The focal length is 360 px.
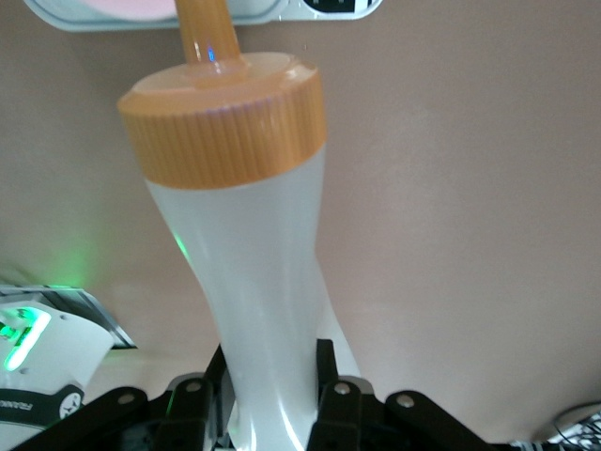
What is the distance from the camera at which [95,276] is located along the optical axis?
1.527ft

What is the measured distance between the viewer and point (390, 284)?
45.4cm

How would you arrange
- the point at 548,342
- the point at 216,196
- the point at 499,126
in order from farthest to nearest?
the point at 548,342 > the point at 499,126 > the point at 216,196

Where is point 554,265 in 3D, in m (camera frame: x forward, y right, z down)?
(0.415, 0.290, 0.044)

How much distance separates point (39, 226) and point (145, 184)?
153 millimetres

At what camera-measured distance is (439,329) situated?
0.54 meters

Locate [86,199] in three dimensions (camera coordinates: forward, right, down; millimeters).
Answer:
(363, -217, -27)

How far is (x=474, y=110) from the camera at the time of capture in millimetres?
277

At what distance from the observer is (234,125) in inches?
3.39

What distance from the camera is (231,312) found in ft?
0.38

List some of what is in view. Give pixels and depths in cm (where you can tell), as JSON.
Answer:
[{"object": "bottle", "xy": [253, 272], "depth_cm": 10.9}, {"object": "pink cup", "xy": [135, 8]}, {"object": "orange cap", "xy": [226, 122], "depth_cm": 8.5}]

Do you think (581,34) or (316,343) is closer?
(316,343)

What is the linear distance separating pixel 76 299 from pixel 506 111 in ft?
1.85

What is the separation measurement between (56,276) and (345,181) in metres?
0.40

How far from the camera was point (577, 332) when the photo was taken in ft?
1.74

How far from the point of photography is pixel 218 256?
0.346ft

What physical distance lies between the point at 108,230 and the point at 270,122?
0.37m

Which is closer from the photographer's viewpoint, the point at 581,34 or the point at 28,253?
the point at 581,34
